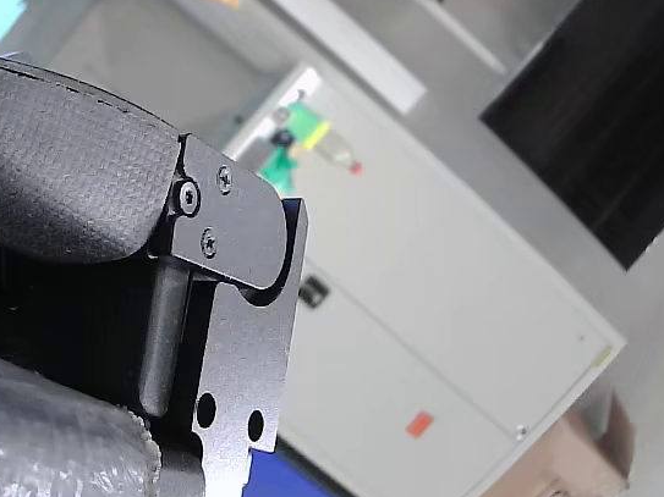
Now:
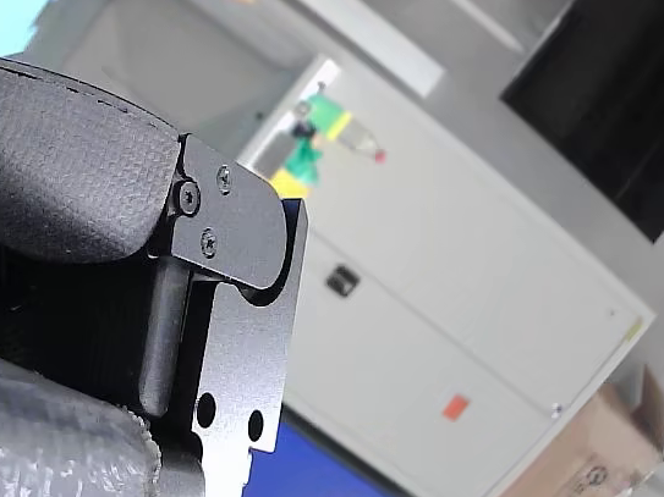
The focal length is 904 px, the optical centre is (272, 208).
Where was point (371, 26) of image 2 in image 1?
[355, 39]
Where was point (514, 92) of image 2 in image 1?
[493, 113]
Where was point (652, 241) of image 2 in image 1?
[625, 268]
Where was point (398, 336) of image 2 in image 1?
[364, 349]
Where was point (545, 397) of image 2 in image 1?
[510, 419]
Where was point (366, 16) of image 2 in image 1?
[350, 29]
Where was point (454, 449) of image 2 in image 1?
[415, 466]
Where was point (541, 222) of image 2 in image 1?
[514, 244]
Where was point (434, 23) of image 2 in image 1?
[418, 41]
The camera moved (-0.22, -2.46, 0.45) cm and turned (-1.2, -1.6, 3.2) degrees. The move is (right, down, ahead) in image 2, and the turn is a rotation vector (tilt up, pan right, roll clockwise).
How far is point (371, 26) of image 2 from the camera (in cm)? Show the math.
Match in image 1: (355, 39)
Lens distortion: too large to triangulate
Depth by eye ≈ 189.9 cm
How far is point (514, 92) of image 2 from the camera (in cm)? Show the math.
Match in image 1: (493, 113)
Lens distortion: too large to triangulate
Depth by eye ≈ 194.7 cm
